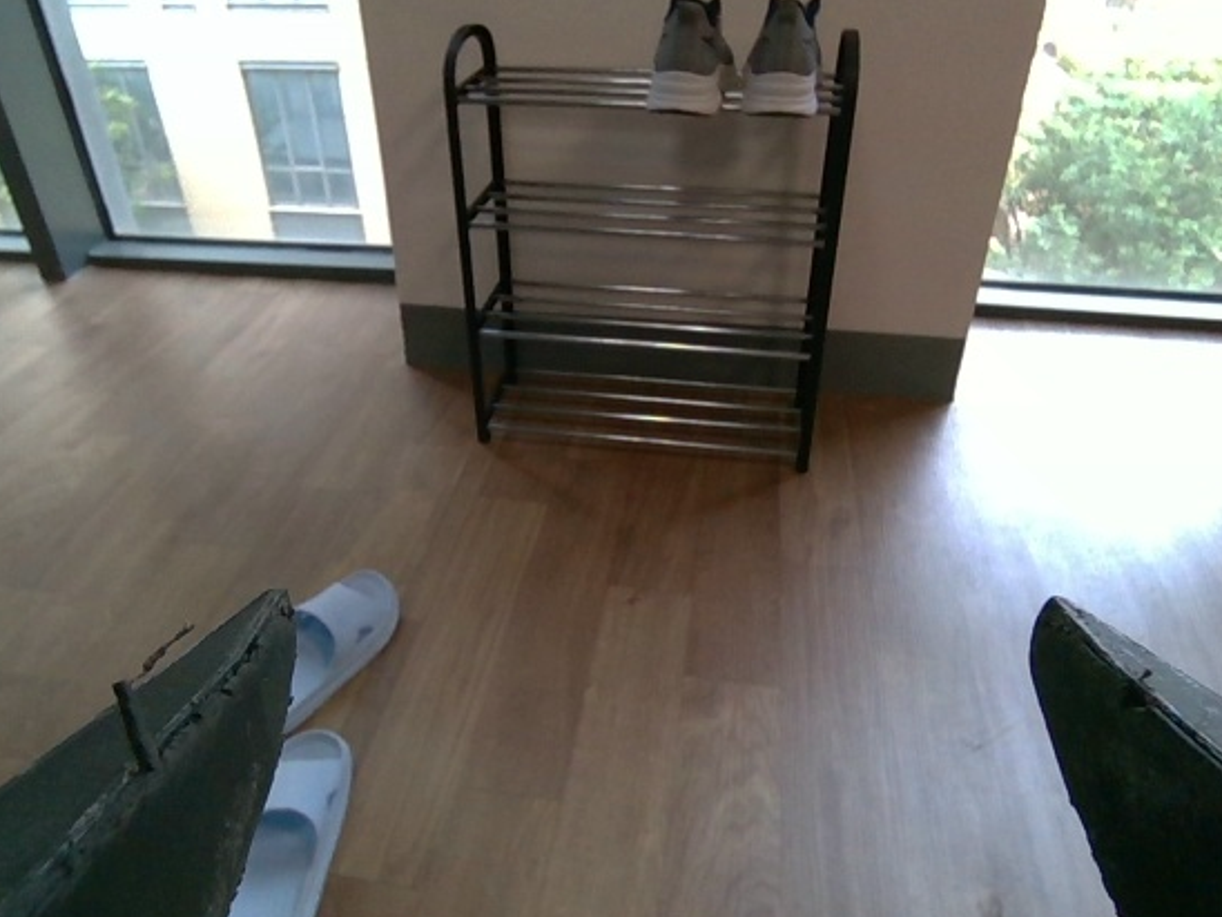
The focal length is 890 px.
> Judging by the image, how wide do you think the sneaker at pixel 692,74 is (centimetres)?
8.3
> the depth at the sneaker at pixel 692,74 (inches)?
38.8
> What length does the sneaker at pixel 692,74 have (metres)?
0.121
